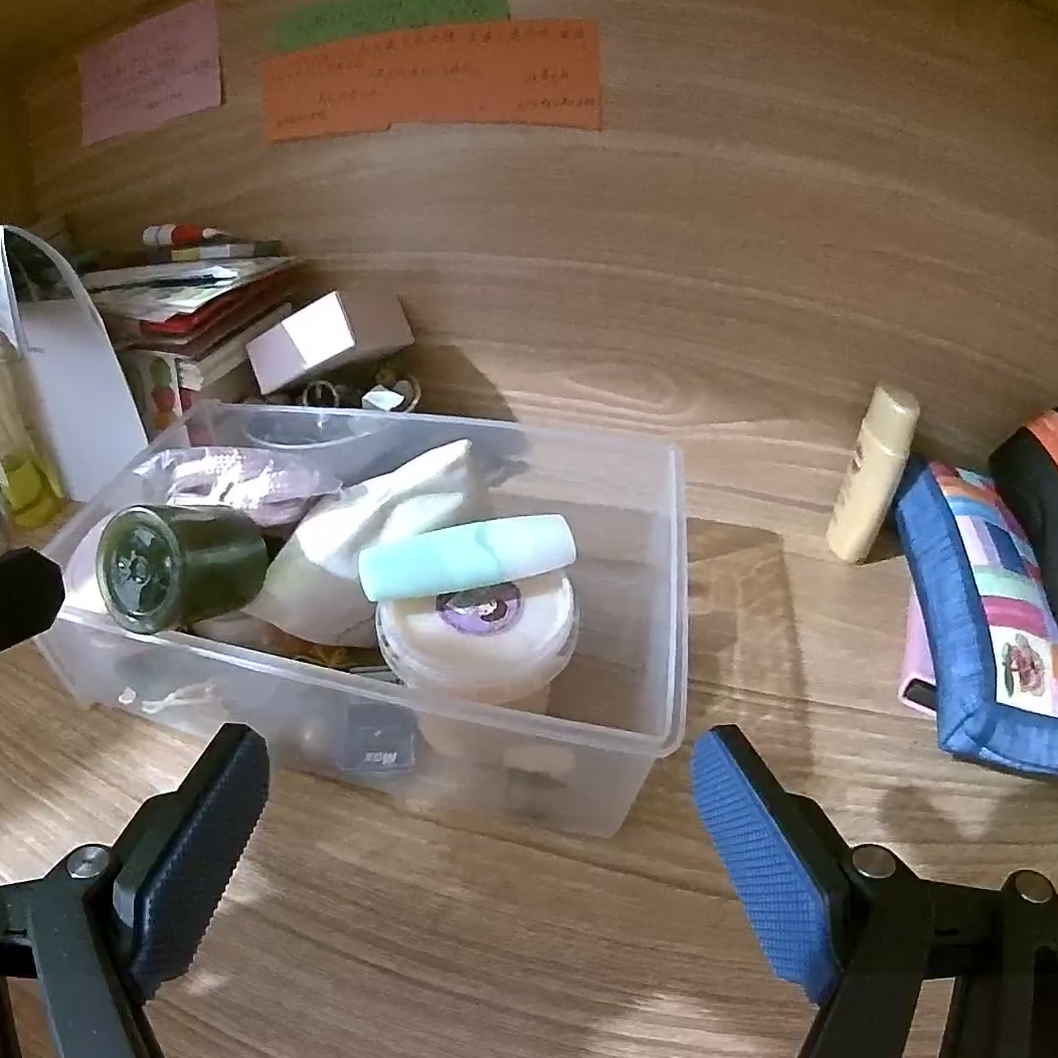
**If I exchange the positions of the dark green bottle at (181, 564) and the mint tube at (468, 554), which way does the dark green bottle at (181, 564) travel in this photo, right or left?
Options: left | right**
right

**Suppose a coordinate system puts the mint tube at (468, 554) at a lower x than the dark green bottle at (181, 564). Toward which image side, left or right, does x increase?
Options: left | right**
left

